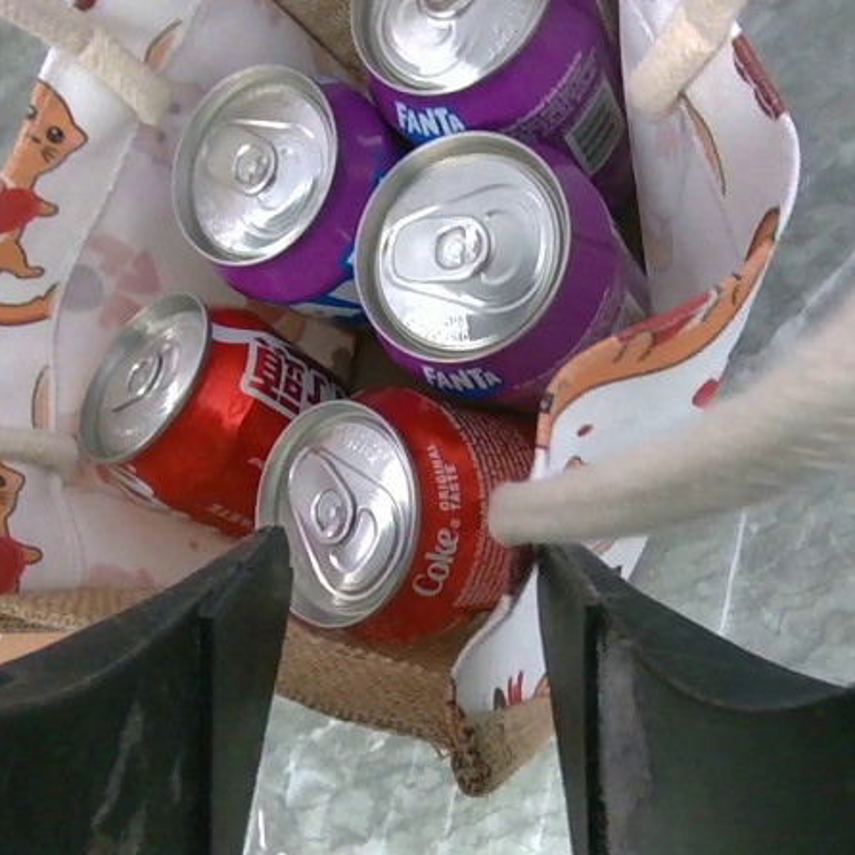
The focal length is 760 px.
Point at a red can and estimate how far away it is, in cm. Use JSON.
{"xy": [194, 392], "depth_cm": 19.7}
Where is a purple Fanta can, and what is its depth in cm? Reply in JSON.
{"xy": [284, 154], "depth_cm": 19.5}
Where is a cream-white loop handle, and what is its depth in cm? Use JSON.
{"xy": [117, 71], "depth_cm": 18.9}
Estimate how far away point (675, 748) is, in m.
0.065
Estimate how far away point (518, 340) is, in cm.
17.0
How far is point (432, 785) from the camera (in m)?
0.288
